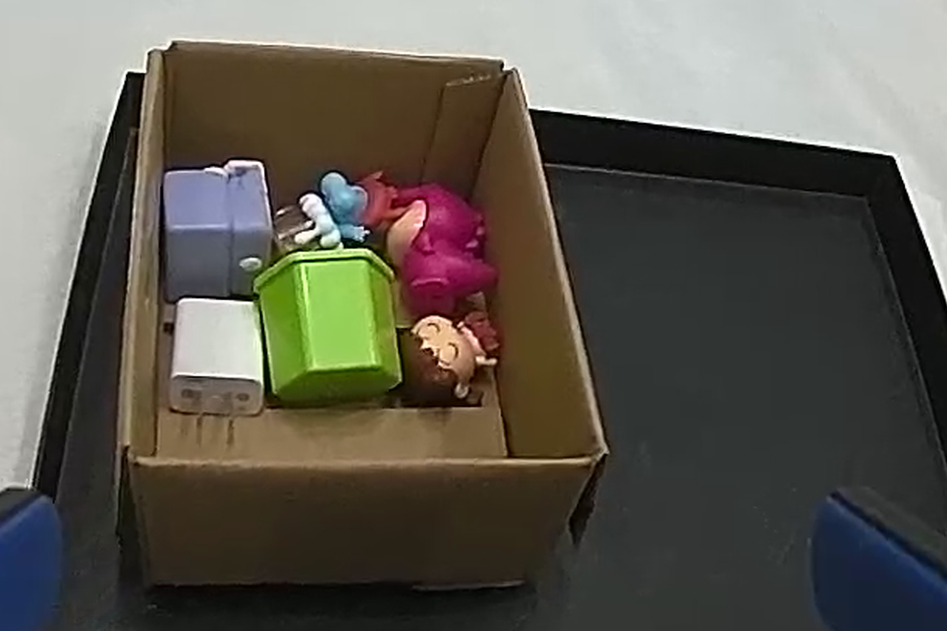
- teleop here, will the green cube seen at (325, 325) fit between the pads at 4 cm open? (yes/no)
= no
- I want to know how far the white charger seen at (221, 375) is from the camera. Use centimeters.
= 43.1
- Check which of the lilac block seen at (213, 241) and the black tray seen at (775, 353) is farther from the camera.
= black tray
